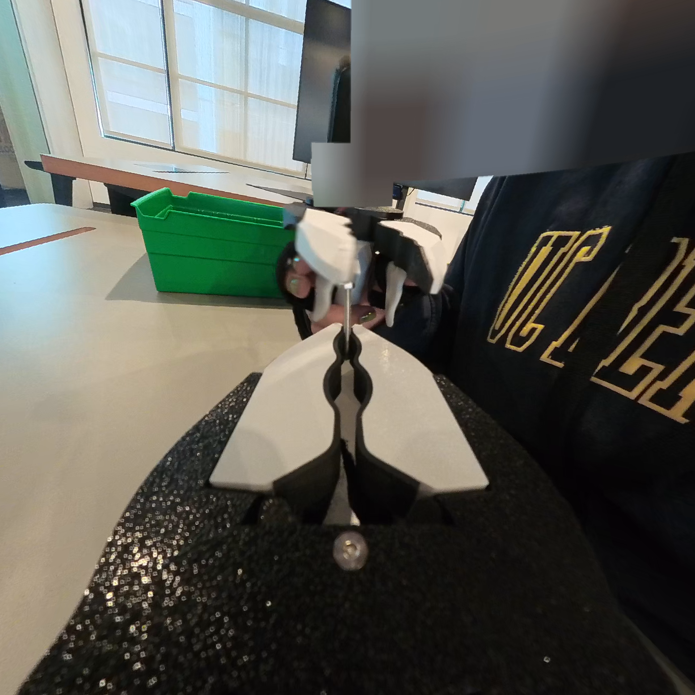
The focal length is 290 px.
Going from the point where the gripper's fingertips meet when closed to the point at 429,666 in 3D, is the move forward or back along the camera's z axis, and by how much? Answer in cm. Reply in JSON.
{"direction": "back", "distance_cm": 10.6}

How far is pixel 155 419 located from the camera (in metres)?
0.20

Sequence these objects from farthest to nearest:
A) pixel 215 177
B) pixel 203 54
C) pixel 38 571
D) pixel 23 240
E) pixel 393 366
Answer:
pixel 203 54
pixel 215 177
pixel 23 240
pixel 38 571
pixel 393 366

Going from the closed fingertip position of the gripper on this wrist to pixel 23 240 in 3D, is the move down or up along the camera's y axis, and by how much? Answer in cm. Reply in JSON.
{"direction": "up", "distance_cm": 15.4}

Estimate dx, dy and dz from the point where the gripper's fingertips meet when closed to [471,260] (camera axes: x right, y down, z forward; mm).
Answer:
(116, -72, 129)

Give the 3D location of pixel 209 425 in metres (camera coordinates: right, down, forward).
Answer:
(-0.037, 0.021, 0.077)

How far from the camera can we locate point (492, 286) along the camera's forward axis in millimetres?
239

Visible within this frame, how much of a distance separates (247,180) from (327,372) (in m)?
1.37

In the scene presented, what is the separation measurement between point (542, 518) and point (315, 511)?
5.42 inches

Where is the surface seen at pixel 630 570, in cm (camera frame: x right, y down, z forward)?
(14.6, 11.5, 15.1)

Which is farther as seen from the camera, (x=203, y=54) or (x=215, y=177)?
(x=203, y=54)

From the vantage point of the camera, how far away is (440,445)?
73 mm

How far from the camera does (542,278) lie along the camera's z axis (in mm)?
198

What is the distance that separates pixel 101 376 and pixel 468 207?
467.6 cm

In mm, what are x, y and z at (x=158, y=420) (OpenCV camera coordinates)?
(-132, 51, 204)

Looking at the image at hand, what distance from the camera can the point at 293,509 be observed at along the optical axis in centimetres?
7.0

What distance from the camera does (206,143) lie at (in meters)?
3.42

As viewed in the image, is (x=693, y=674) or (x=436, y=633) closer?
(x=436, y=633)

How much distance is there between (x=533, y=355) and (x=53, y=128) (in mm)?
4699

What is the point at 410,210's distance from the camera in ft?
12.77

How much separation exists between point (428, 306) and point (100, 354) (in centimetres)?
30.4

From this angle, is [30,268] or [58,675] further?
[30,268]

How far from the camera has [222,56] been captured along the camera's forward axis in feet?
10.09

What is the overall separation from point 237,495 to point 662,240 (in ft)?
0.71

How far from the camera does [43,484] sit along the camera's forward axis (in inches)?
6.06

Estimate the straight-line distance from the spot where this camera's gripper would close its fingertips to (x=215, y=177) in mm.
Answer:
1122

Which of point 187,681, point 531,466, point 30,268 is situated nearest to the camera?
point 187,681
